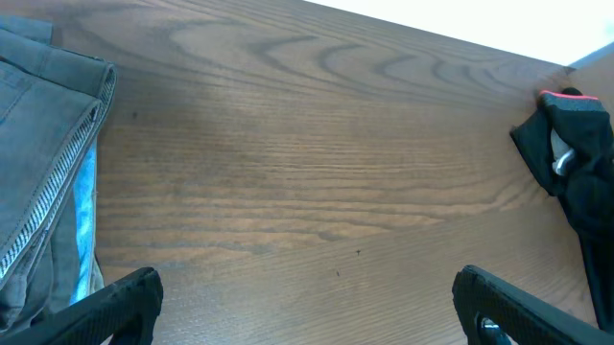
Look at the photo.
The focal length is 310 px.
The grey garment @ (56, 81) lies to the gripper's left.
Only counting the approach direction, the grey garment @ (56, 81) is forward of the fingertip plane by 17 centimeters.
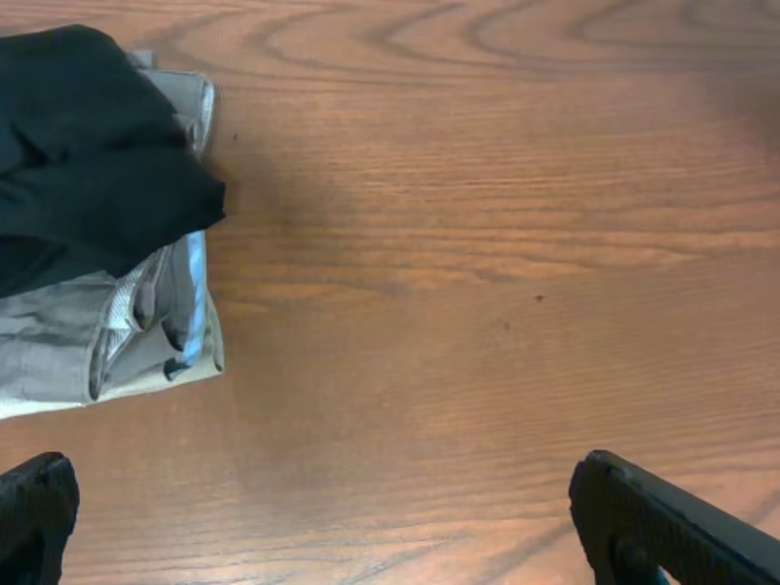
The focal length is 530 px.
The black garment @ (4, 176) lies to the gripper's left.
Only counting the approach direction, the black garment @ (4, 176) is forward of the fingertip plane by 19 centimeters.
